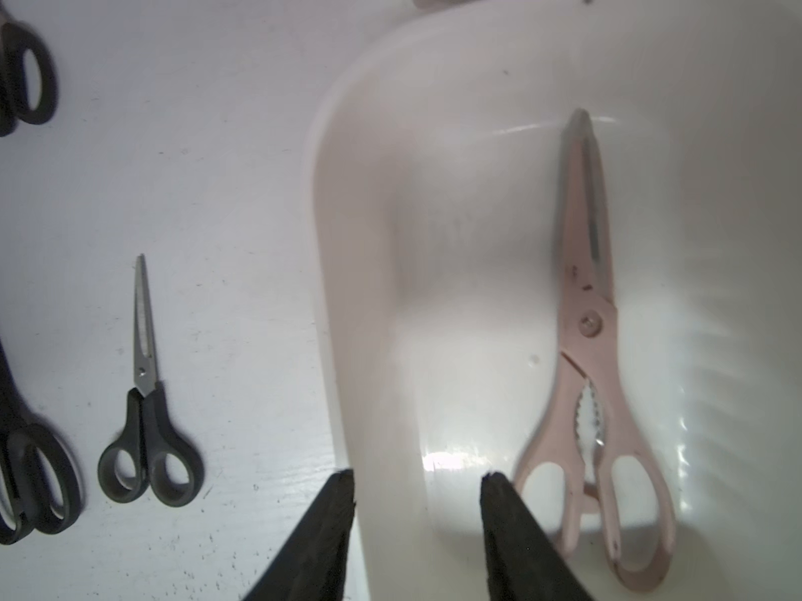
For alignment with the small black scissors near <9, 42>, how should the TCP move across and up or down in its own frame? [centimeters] left: 22.9, up: 12.4
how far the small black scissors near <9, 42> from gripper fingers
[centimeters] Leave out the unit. 30.9
